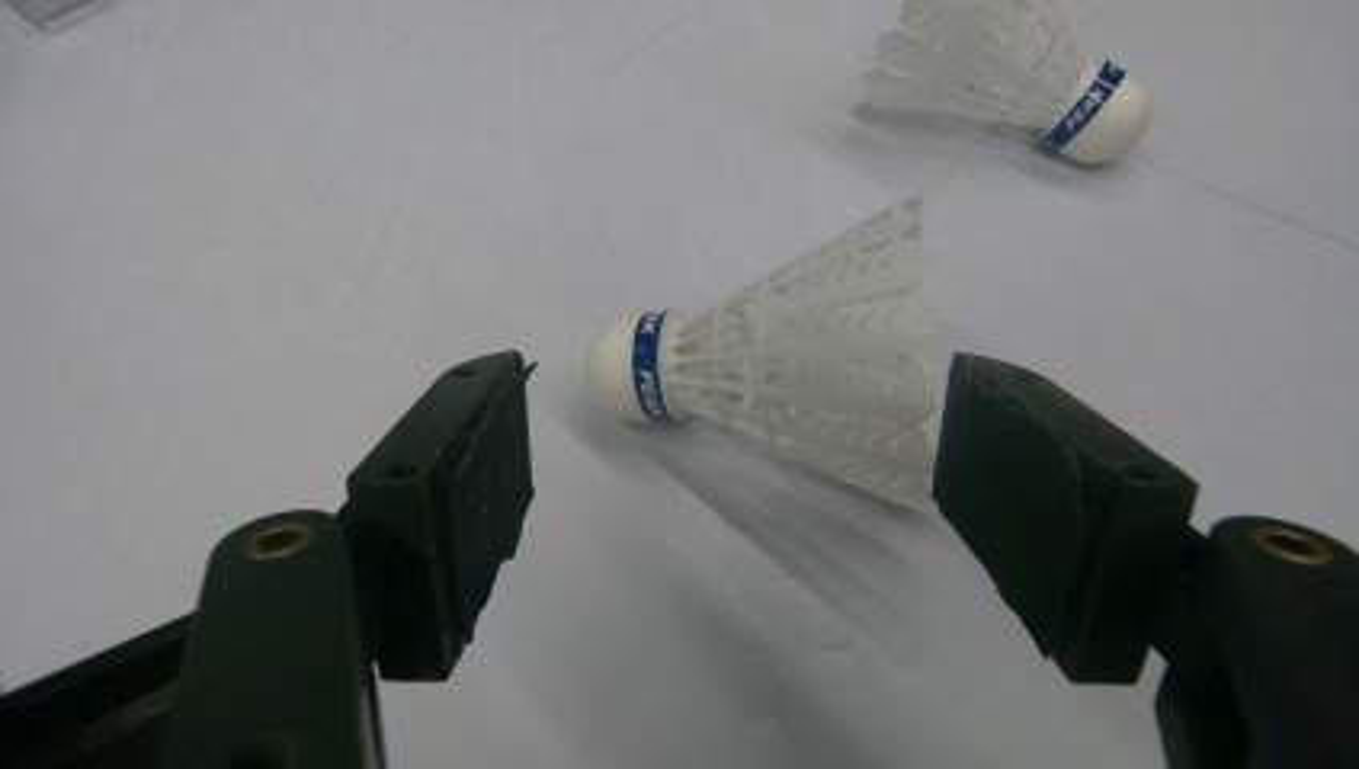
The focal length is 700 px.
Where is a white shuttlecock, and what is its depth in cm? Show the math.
Pixel: (982, 62)
Edge pixels: (883, 35), (1147, 102)
Apparent span = sqrt((1147 - 883)^2 + (102 - 35)^2) = 272 px
True span ≈ 7.7 cm
Distance = focal length * true span / apparent span = 700 * 7.7 / 272 = 19.8 cm
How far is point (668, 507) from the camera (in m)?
0.16
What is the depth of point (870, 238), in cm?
14.2
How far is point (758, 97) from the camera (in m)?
0.23
